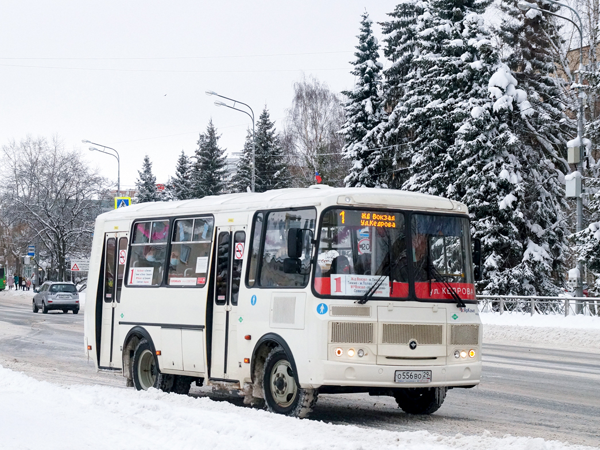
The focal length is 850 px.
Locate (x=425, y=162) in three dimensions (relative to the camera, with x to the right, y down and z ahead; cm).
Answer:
(576, -288, 3895)

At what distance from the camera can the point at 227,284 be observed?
1129cm

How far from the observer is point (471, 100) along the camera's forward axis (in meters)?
35.7

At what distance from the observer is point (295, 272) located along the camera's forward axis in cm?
1000

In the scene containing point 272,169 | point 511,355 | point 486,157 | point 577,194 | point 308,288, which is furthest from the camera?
point 272,169

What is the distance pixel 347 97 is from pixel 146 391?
34932 millimetres

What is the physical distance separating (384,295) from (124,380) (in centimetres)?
679

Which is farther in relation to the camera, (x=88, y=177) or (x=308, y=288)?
(x=88, y=177)

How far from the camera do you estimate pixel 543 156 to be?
3842 cm

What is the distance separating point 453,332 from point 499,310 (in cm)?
2272

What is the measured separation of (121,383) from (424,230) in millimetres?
6686

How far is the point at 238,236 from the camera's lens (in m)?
11.2

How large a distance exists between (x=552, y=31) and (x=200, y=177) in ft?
107

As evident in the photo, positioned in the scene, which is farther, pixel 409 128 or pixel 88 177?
pixel 88 177

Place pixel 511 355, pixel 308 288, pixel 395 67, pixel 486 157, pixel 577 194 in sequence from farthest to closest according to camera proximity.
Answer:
pixel 395 67, pixel 486 157, pixel 577 194, pixel 511 355, pixel 308 288

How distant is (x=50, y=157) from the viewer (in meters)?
69.7

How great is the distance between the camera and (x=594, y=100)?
3769 cm

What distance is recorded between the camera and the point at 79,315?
42683 millimetres

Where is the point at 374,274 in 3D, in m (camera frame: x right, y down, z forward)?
(0.86, 0.57, 9.80)

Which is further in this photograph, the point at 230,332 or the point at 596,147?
the point at 596,147

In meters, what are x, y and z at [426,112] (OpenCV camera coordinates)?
(5.60, -4.98, 37.72)

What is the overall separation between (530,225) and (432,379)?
1087 inches

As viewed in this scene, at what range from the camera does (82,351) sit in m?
21.2
